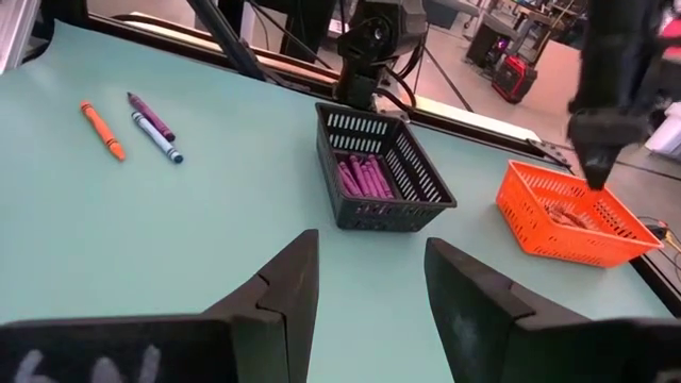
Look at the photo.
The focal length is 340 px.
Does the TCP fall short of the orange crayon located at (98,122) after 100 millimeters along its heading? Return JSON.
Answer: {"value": true}
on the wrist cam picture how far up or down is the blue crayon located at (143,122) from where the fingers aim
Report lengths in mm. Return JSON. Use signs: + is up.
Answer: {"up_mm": 3}
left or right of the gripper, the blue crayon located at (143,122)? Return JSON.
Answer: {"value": "left"}
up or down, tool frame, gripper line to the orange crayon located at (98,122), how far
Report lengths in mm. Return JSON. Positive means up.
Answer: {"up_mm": 7}
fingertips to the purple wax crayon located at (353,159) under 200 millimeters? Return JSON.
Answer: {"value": false}
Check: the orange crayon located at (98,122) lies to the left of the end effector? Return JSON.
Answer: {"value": true}
